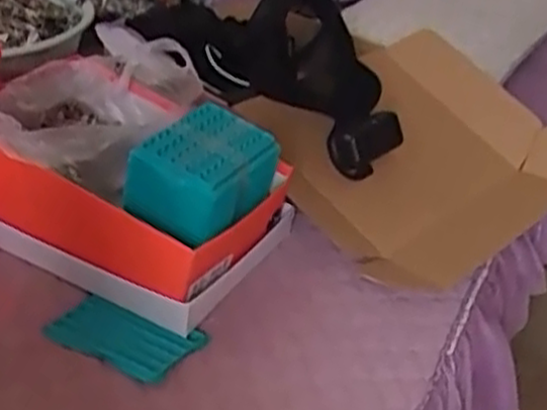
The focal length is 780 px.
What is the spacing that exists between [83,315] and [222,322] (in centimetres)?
12.8

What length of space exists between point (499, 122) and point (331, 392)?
1.594 feet

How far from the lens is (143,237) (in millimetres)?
675

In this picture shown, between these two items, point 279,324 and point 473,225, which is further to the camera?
point 473,225

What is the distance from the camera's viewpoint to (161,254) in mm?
673

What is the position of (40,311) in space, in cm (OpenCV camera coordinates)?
(-21.3, 9.8, 70.5)

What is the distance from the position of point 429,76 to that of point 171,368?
1.817 feet

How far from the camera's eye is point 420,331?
0.765 meters

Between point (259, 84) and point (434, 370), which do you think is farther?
point (259, 84)

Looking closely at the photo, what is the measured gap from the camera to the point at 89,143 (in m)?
0.717

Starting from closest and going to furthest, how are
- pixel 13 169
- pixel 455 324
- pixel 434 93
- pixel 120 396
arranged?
pixel 120 396
pixel 13 169
pixel 455 324
pixel 434 93

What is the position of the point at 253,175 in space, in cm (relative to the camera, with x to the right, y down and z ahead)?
(-1.9, -2.8, 73.6)

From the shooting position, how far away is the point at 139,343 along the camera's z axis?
682mm

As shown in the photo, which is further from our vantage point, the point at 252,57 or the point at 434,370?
the point at 252,57

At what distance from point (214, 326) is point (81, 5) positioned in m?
0.576

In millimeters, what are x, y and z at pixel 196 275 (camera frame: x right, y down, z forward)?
(-67, 62, 680)

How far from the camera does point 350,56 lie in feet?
3.364

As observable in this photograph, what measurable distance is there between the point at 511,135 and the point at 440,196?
0.487 feet

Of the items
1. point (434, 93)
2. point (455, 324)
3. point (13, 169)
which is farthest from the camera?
point (434, 93)

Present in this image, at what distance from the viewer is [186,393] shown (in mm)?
650

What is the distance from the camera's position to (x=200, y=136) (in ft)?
2.329

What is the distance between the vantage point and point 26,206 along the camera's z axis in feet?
2.383

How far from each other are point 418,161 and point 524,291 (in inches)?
10.50
